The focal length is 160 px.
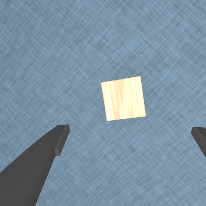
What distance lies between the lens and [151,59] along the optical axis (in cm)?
17.0

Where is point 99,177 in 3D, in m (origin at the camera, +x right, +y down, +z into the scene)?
(-0.004, 0.095, 0.202)

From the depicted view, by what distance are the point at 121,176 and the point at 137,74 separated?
0.126 metres

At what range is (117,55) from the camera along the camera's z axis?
0.179 metres

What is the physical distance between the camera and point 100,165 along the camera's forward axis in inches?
7.84

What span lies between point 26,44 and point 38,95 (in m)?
0.064

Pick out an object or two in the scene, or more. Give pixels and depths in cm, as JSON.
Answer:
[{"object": "block", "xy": [123, 98], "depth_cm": 14.5}]

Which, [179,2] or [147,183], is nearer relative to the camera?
[179,2]

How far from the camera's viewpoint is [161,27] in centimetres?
16.4

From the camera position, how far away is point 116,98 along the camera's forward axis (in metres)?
0.147

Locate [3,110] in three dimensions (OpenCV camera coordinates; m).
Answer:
(-0.132, 0.010, 0.222)

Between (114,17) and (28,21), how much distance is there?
0.345 ft

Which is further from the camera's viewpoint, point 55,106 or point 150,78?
point 55,106

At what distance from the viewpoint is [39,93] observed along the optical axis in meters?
0.207

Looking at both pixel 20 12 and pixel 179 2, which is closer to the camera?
pixel 179 2

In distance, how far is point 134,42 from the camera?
6.80 inches

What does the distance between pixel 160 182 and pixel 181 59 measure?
14.4 centimetres

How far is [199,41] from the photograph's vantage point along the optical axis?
0.516 feet
